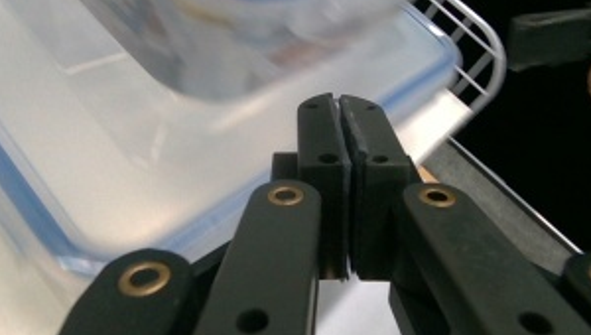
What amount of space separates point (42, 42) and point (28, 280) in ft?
0.267

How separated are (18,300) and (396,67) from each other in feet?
0.550

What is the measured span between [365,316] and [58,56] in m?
0.365

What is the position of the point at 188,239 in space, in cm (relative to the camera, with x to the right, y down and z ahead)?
(-2.6, 1.7, 10.5)

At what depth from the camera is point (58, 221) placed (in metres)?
0.096

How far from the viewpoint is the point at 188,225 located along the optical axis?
0.106 meters

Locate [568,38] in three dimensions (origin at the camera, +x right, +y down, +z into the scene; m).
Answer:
(0.128, -0.061, 0.192)

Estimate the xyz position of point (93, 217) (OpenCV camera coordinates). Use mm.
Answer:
(-46, 11, 99)

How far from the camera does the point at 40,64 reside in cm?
11.8

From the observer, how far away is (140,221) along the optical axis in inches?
4.04

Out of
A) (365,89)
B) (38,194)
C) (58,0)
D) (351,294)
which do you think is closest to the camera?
(38,194)

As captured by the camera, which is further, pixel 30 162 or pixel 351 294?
pixel 351 294

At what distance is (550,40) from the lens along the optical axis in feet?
0.629

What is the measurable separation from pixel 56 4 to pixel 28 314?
100 millimetres

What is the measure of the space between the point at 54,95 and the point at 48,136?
0.046ft

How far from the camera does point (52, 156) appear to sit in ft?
0.342

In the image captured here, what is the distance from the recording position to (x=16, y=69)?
0.374 feet

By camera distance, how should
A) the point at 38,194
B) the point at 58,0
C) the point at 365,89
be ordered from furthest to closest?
the point at 365,89 → the point at 58,0 → the point at 38,194

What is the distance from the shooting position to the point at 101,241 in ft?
0.318

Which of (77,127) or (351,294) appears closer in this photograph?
(77,127)

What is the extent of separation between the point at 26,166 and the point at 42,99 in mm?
21

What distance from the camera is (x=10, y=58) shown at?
115 mm
